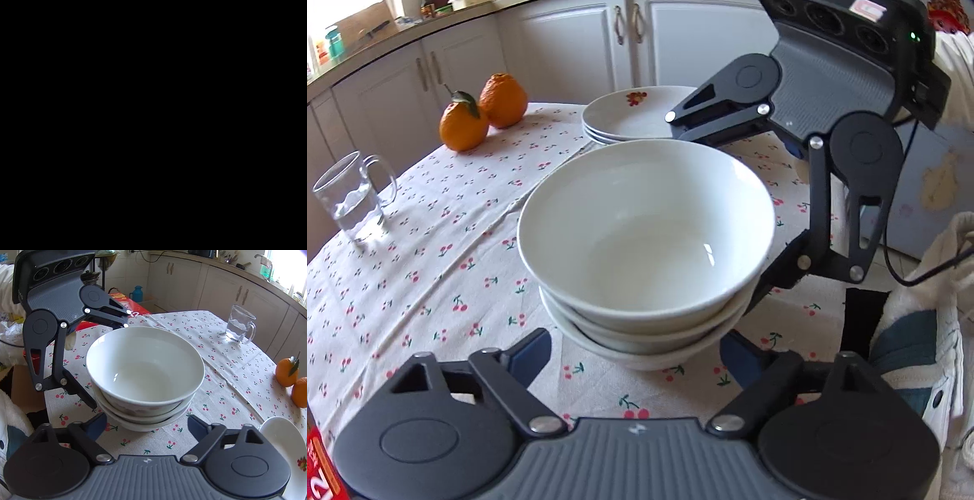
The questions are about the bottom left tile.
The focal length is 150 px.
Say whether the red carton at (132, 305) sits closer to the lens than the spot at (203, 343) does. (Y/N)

N

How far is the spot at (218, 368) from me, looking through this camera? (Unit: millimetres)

287 millimetres

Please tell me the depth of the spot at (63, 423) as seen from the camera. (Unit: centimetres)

15.8 centimetres

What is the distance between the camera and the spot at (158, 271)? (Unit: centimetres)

142.4 centimetres

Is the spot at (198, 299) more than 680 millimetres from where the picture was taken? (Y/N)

Y

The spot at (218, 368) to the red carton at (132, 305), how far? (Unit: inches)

16.0 inches

